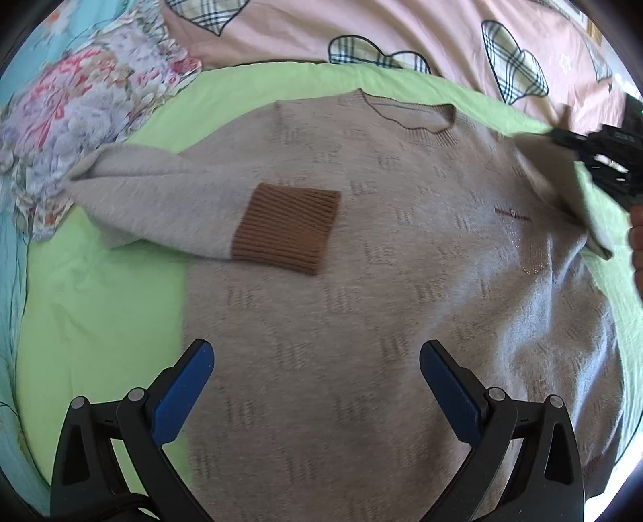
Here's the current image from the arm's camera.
Pixel x=418, y=383 appears at a camera distance of thirteen centimetres.
Pixel x=186, y=285 appears at a camera distance of sixteen centimetres.
Pixel x=184, y=463 appears at a camera distance of eleven centimetres.
Pixel x=398, y=138 appears at a camera distance of twenty-five centimetres.
Pixel x=461, y=247 appears at a camera distance of nineteen centimetres.
Pixel x=344, y=157 appears at a camera distance of twenty-three centimetres.
